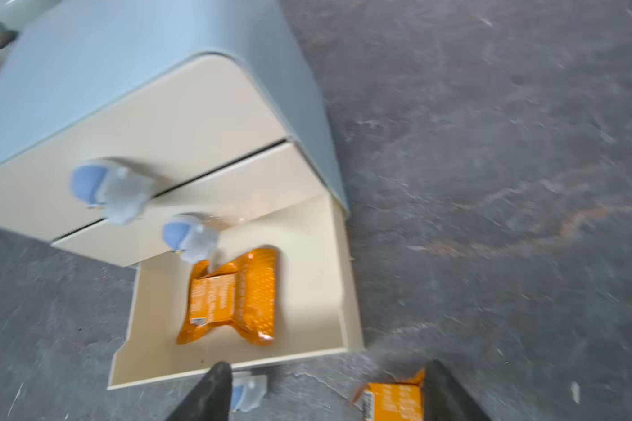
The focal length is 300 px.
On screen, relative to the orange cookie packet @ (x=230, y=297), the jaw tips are lower.
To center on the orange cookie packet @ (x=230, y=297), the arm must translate left.
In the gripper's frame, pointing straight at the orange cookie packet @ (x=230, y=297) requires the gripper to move down.
